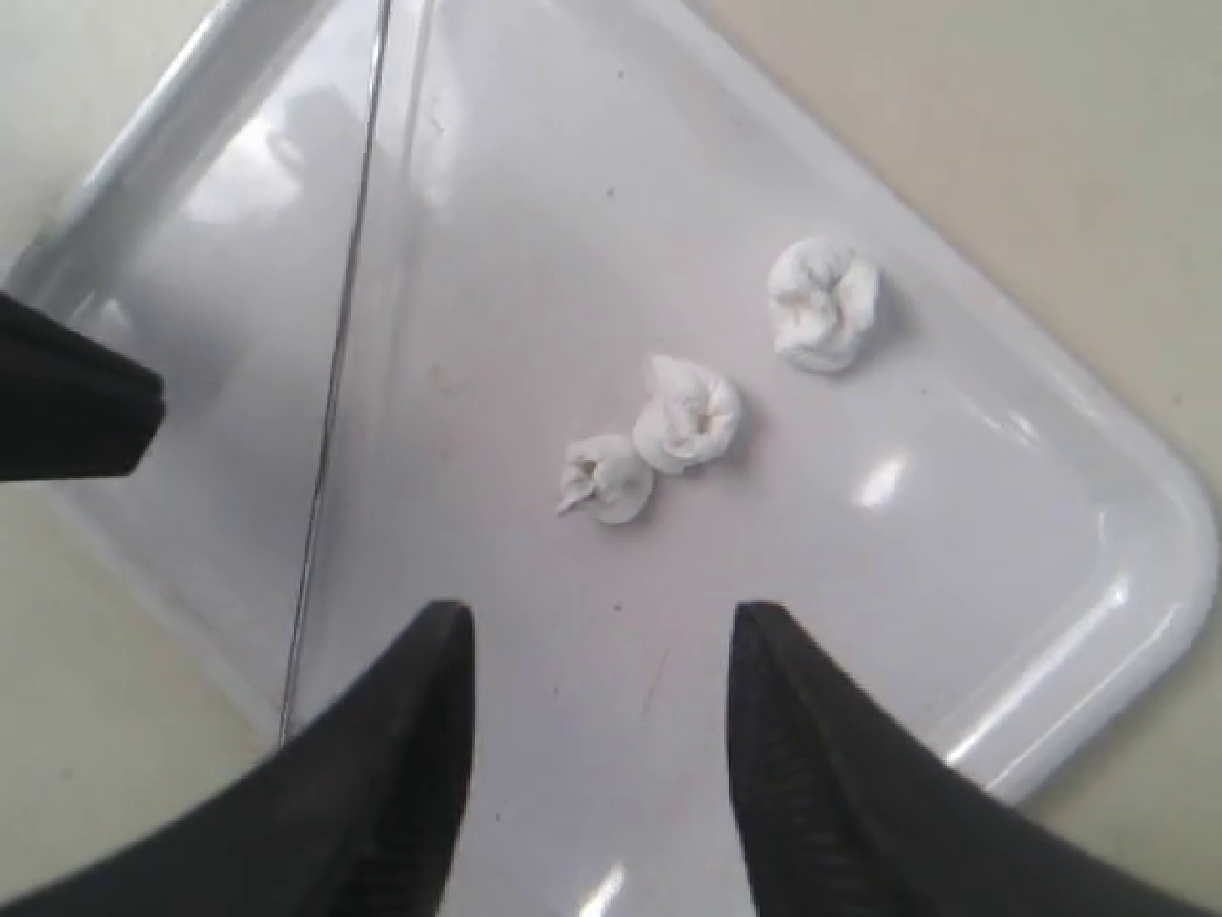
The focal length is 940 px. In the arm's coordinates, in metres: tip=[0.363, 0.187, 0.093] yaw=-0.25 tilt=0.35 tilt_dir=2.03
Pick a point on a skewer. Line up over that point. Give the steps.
Skewer: pixel (340, 346)
Going straight down, the gripper lands at: (701, 516)
Offset right in the picture ≈ -0.092 m
Offset up in the picture ≈ 0.037 m
Picture right, in the arm's axes = (cos(yaw), sin(yaw)) = (cos(-0.25), sin(-0.25)) = (0.969, -0.247)
Picture up, in the arm's axes = (-sin(yaw), cos(yaw)) = (0.247, 0.969)
Move = offset right · picture right + offset up · picture up = -0.092 · (0.969, -0.247) + 0.037 · (0.247, 0.969) = (-0.080, 0.059) m
New position = tip + move = (0.363, 0.187) + (-0.080, 0.059) = (0.283, 0.246) m
Distance to move = √((-0.080)² + 0.059²) = 0.099 m
Lined up already (within 0.02 m)? 0.099 ≥ 0.02, so no
